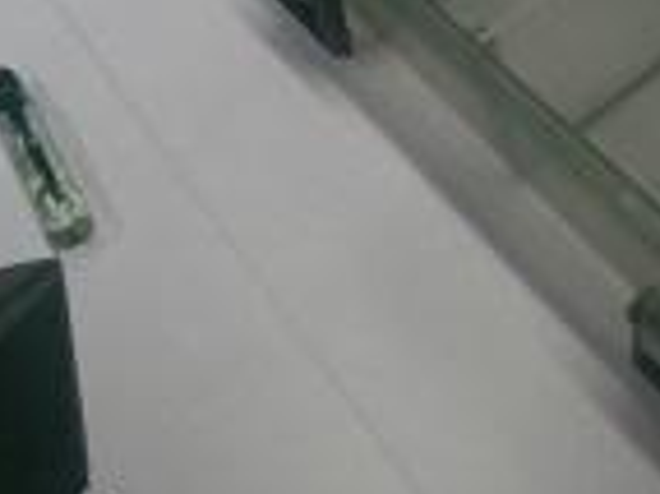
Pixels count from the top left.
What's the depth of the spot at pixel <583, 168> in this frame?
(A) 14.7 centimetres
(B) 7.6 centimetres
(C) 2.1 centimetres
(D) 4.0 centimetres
(A)
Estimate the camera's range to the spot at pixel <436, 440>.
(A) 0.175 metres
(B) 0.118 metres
(A)
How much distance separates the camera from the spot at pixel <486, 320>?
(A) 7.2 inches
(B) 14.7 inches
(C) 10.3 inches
(A)
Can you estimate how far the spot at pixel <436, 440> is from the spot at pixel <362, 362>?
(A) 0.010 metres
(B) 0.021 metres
(B)
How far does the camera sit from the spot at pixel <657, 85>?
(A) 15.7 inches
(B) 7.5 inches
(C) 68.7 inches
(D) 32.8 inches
(B)
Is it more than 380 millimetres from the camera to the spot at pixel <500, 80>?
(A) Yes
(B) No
(B)
